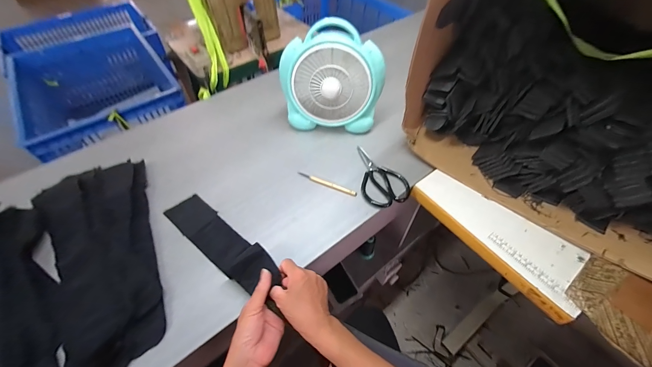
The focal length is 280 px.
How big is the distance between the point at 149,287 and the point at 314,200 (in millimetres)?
339

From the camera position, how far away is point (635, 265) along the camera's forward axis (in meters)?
0.497

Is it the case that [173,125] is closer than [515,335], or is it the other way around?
[173,125]

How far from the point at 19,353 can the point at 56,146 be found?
95.9 centimetres

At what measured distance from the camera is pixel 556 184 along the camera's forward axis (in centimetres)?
55.4

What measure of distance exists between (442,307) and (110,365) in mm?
1124

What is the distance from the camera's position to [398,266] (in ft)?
3.596

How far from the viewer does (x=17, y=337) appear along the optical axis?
1.424 feet

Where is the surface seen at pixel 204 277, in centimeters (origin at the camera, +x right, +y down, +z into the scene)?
(-22.5, 17.3, 52.2)

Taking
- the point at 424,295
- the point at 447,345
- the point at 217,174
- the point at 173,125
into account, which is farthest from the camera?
the point at 424,295

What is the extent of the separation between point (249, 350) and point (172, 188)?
397 mm

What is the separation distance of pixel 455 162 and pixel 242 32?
78.8cm

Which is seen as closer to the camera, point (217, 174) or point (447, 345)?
point (217, 174)

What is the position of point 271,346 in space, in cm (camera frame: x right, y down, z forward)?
(-8.0, 23.7, 41.1)

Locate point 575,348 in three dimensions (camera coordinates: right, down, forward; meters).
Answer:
(0.960, 0.635, 1.089)

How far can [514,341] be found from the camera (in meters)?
0.992

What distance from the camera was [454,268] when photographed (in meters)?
1.228

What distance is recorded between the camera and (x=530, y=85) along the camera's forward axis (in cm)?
55.7

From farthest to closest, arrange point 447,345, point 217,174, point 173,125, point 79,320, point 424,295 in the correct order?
point 424,295 → point 447,345 → point 173,125 → point 217,174 → point 79,320

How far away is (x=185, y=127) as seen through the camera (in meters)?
0.703

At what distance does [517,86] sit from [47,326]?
3.067ft

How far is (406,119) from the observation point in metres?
0.650

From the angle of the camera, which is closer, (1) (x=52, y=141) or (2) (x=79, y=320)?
(2) (x=79, y=320)
